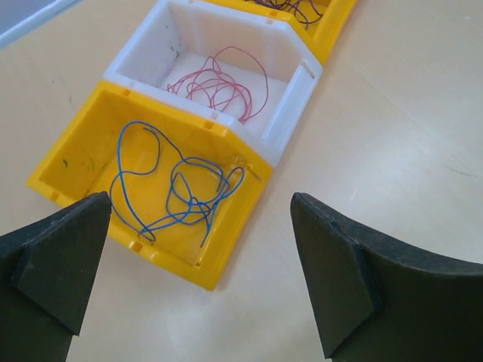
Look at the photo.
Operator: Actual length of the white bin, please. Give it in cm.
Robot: That's around 18.3 centimeters.
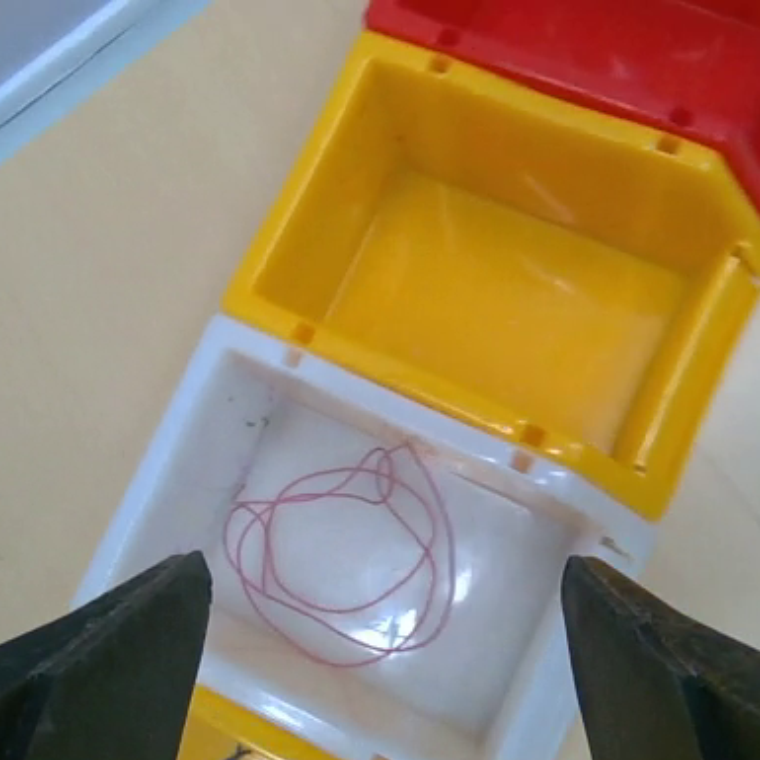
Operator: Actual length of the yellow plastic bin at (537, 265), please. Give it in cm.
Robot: That's around 17.6 centimeters.
